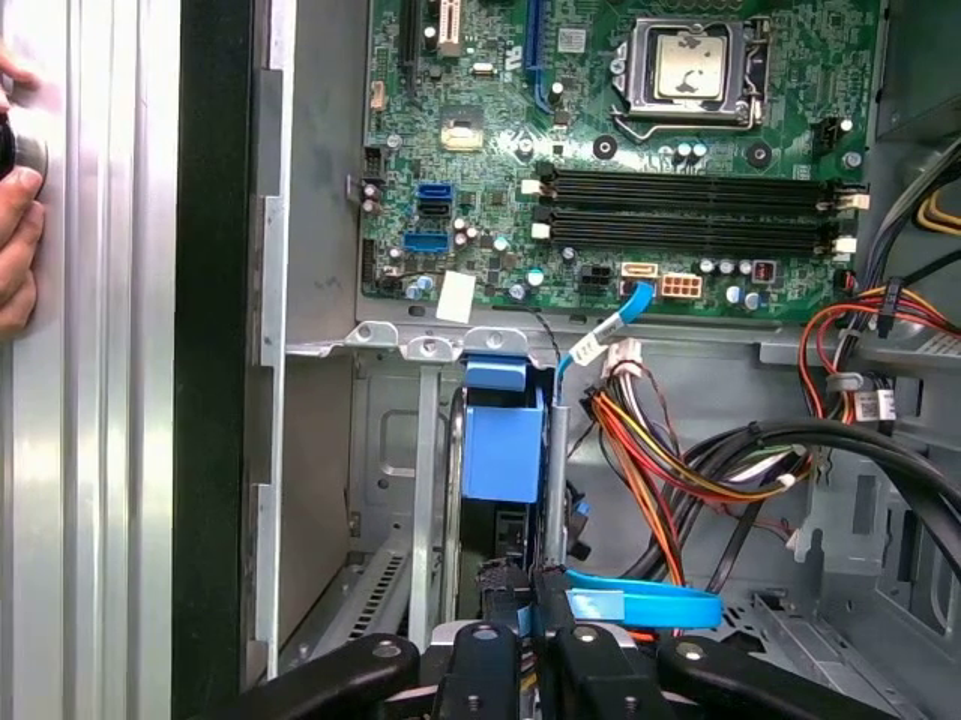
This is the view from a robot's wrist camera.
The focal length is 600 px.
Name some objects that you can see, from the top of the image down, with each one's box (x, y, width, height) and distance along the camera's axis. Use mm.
green motherboard: [360, 0, 521, 322], 298 mm
blue plastic drive bracket: [462, 388, 83, 116], 167 mm
blue plastic drive bracket: [566, 570, 158, 58], 168 mm

